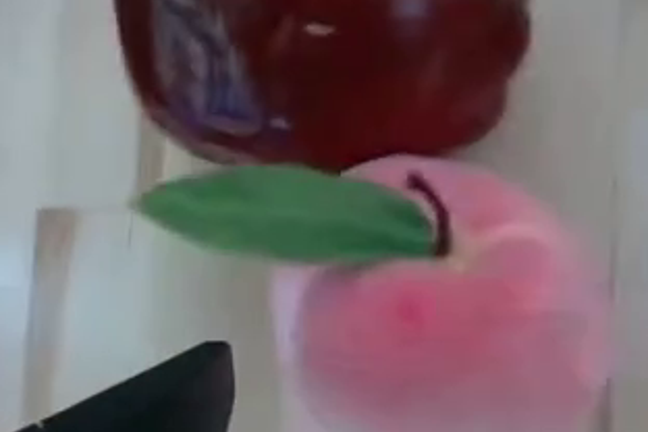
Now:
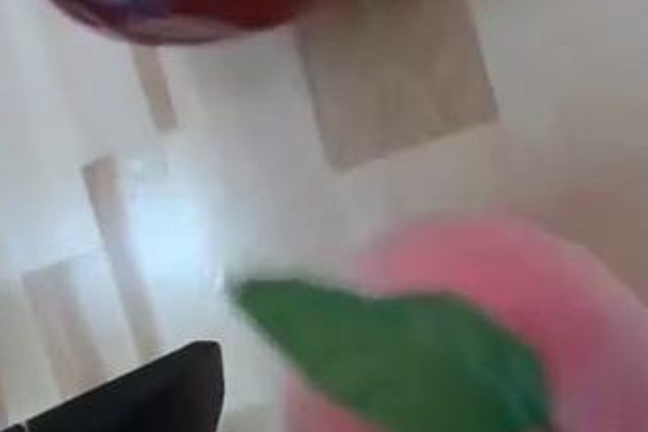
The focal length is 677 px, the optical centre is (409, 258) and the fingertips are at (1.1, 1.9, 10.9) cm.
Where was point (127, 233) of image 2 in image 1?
[63, 290]
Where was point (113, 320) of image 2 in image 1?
[8, 366]
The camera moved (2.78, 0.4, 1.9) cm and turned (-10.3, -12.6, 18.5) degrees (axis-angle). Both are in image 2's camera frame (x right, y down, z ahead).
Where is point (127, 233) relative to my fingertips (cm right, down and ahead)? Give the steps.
In image 1: (63, 290)
Lens distortion: small
With the camera's turn undone = (63, 290) rotated by (10.3, 12.6, -18.5) degrees = (240, 249)
Disparity in x = 240 − 127 = 113 px
Pixels from centre = 240 − 409 = -169 px
Depth = (focal length × move right − pixels from centre × move ahead) / disparity = (677 × 2.78 − (-169) × 1.9) / 113 = (1882.06 − (-321.1)) / 113 = 2203.16 / 113 = 19.5 cm
Right of the camera = (x − centre x) × depth / focal length = (127 − 409) × 19.5 / 677 = -8.1 cm
Down from the camera = (y − centre y) × depth / focal length = (233 − 258) × 19.5 / 677 = -0.7 cm
From the fingertips = (right, down, depth) − fingertips = (-8.1, -0.7, 19.5) − (1.1, 1.9, 10.9) = (-9.2, -2.6, 8.6) cm
Between the fingers? no
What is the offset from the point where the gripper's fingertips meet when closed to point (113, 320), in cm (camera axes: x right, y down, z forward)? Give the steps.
In image 1: (8, 366)
Lens distortion: small
With the camera's turn undone = (8, 366) rotated by (10.3, 12.6, -18.5) degrees = (222, 326)
Disparity in x = 222 − 113 = 109 px
Pixels from centre = 222 − 409 = -187 px
Depth = (focal length × move right − pixels from centre × move ahead) / disparity = (677 × 2.78 − (-187) × 1.9) / 109 = (1882.06 − (-355.3)) / 109 = 2237.36 / 109 = 20.5 cm
Right of the camera = (x − centre x) × depth / focal length = (113 − 409) × 20.5 / 677 = -9.0 cm
Down from the camera = (y − centre y) × depth / focal length = (320 − 258) × 20.5 / 677 = 1.9 cm
From the fingertips = (right, down, depth) − fingertips = (-9.0, 1.9, 20.5) − (1.1, 1.9, 10.9) = (-10.1, 0.0, 9.6) cm
Between the fingers? no
